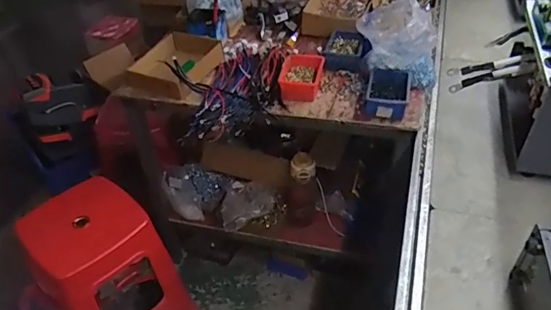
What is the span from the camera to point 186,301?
141.9cm

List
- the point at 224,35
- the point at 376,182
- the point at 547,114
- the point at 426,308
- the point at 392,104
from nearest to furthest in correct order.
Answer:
the point at 426,308 → the point at 547,114 → the point at 392,104 → the point at 224,35 → the point at 376,182

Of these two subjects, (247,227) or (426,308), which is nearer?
(426,308)

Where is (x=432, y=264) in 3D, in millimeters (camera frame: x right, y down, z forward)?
(272, 192, 820)

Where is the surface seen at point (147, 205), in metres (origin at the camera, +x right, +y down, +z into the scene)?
(-0.444, 0.177, 1.581)

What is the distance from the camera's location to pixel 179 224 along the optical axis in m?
1.596

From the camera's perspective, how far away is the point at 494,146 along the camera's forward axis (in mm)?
1043

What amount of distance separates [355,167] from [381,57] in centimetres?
49.5

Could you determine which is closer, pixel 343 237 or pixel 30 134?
pixel 343 237

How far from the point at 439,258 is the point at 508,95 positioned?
57.1cm

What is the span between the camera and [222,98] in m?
1.171

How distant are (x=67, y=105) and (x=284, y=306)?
49.02 inches

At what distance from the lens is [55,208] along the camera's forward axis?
1226mm

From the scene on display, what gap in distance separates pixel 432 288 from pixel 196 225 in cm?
95.3

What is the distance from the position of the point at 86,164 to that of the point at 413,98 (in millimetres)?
1411

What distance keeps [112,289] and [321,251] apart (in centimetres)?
66.0

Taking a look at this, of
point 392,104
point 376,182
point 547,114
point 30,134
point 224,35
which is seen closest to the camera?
point 547,114

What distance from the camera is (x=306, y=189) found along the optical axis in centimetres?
150.8

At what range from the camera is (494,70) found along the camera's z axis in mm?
1088

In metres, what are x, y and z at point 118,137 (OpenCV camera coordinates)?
(-0.577, -0.064, 1.676)

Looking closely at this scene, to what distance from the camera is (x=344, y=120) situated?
1128mm

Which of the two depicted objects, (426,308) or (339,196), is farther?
(339,196)

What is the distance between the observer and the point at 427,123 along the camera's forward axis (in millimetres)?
1132
